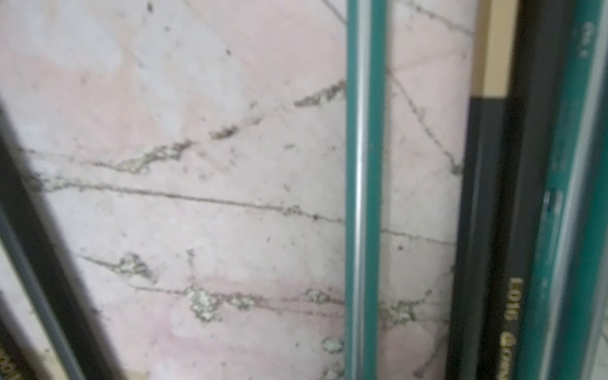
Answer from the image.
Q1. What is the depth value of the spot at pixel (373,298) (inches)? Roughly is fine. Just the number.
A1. 3

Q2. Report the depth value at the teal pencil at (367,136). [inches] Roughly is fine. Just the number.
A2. 3

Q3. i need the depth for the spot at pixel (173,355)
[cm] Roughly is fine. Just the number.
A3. 10

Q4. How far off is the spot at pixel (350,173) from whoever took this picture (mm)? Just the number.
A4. 77

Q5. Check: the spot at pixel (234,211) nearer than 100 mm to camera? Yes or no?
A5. yes

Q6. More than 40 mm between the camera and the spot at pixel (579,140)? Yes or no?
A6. yes

